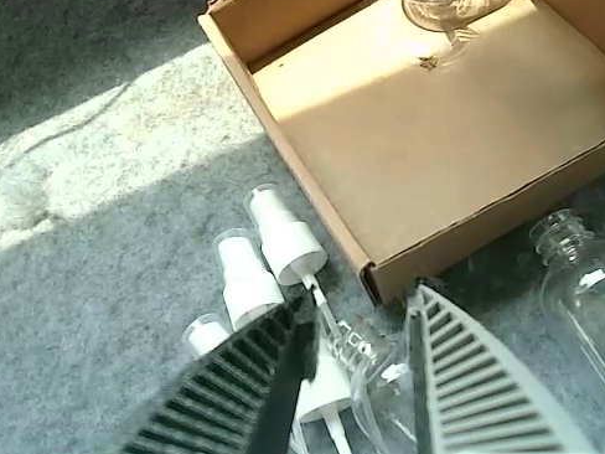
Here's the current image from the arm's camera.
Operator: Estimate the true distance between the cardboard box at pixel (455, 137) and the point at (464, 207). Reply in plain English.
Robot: The distance of the cardboard box at pixel (455, 137) from the point at (464, 207) is about 1.4 inches.
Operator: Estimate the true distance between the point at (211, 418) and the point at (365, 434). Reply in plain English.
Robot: The distance of the point at (211, 418) from the point at (365, 434) is about 4.9 inches.
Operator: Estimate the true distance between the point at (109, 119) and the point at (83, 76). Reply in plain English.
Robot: The distance of the point at (109, 119) from the point at (83, 76) is about 1.5 inches.
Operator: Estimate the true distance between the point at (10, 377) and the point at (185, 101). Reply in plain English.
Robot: The distance of the point at (10, 377) from the point at (185, 101) is about 6.0 inches.
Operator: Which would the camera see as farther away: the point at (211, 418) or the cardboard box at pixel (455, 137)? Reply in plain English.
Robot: In this photo, of the point at (211, 418) and the cardboard box at pixel (455, 137), the more distant one is the cardboard box at pixel (455, 137).
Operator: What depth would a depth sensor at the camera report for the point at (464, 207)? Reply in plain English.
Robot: The distance from the camera to the point at (464, 207) comes out to 9.0 inches.
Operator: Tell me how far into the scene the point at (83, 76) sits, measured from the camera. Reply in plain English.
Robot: In this image, the depth of the point at (83, 76) is roughly 12.7 inches.
